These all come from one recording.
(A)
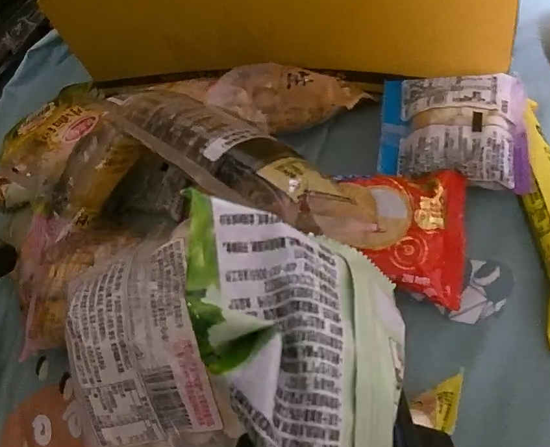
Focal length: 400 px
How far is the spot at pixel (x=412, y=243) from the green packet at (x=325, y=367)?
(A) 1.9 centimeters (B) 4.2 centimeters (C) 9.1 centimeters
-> C
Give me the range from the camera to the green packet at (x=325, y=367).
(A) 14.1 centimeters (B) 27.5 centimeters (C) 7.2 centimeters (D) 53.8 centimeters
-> C
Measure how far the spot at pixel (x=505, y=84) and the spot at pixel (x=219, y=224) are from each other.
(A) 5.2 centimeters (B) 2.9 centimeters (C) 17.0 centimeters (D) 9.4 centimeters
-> C
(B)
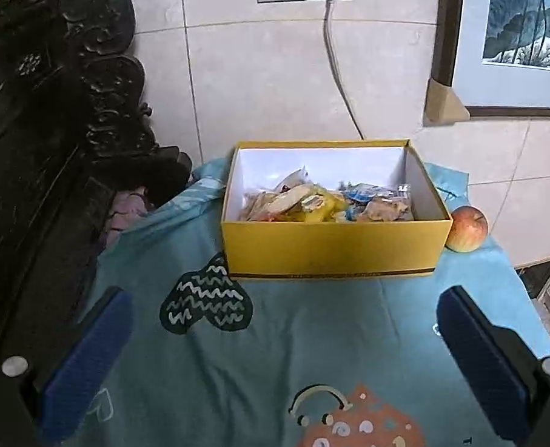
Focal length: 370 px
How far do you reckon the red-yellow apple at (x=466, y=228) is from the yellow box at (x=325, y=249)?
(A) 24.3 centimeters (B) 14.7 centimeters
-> A
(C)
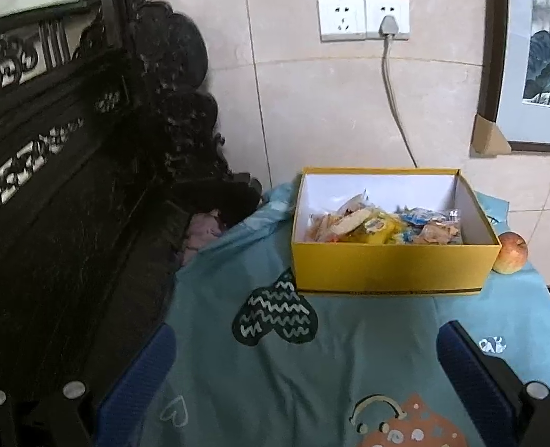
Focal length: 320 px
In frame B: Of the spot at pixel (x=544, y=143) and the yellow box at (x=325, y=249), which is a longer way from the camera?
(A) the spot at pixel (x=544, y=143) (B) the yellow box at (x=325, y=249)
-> A
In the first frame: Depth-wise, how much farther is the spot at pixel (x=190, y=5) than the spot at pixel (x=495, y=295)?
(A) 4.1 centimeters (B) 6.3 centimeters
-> B
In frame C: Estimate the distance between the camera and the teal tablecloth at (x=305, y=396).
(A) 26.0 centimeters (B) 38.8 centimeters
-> B
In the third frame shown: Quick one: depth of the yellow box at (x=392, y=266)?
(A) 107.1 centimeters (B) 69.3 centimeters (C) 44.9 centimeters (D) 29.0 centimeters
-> C
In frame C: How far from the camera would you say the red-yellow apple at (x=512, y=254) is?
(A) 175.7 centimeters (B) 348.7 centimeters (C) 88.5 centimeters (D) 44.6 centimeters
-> D
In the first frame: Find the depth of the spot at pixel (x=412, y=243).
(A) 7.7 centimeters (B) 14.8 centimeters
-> B
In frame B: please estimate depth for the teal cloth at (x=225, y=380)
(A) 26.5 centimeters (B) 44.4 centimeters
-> B
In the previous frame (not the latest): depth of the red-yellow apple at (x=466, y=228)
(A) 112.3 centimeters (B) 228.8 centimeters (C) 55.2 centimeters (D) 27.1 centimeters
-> C
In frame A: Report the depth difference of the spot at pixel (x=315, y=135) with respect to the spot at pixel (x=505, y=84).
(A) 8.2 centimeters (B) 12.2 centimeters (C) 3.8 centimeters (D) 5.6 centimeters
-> D
